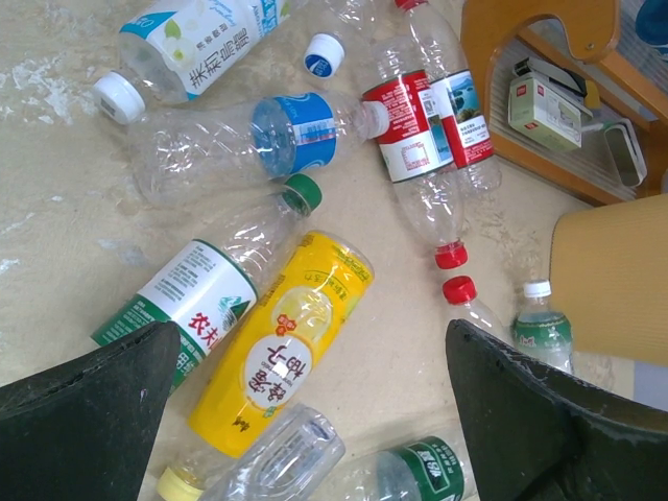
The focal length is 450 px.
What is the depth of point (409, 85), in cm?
40.4
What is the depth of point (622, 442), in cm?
6.0
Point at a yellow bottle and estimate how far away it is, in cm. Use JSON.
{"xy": [288, 333], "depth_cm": 32.1}
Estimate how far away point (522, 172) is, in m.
0.60
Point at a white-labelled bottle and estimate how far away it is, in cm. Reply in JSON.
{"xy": [187, 39], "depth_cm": 28.9}
